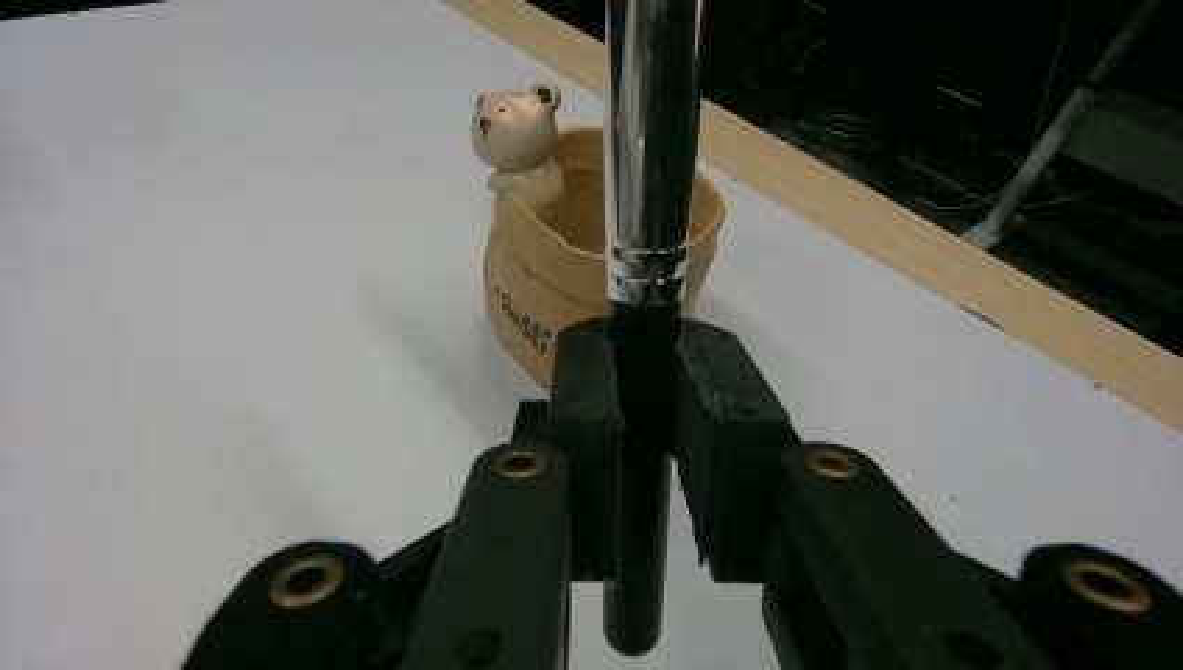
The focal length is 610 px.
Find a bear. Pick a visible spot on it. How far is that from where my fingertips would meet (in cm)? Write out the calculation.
Where the fingertips would meet: pixel (638, 380), depth ≈ 11.2 cm
Bear: pixel (511, 132), depth ≈ 18.0 cm
Ahead = object depth - fingertip depth = 18.0 - 11.2 = 6.8 cm
Right of the fingertips ≈ -3.2 cm
Down from the fingertips ≈ -6.9 cm
Total distance = √(ahead² + right² + down²) = √(6.8² + (-3.2)² + (-6.9)²) = 10.2 cm
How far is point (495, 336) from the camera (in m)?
0.253
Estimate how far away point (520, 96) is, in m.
0.182
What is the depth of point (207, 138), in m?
0.336
